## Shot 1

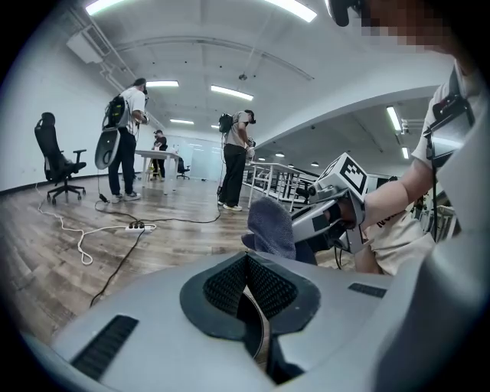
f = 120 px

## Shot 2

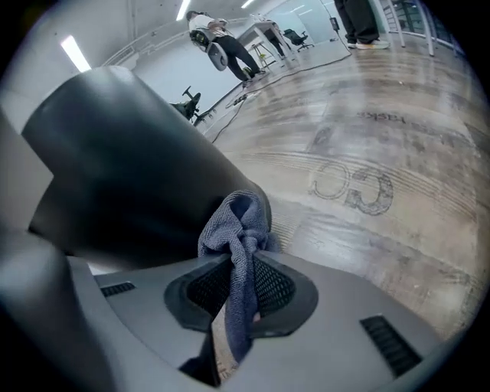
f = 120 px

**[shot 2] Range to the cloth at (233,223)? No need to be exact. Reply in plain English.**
Maybe 0.1 meters.

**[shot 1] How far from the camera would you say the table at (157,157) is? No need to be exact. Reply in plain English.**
I'd say 1.8 meters.

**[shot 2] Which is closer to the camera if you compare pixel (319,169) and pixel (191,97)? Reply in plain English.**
Closer: pixel (319,169)

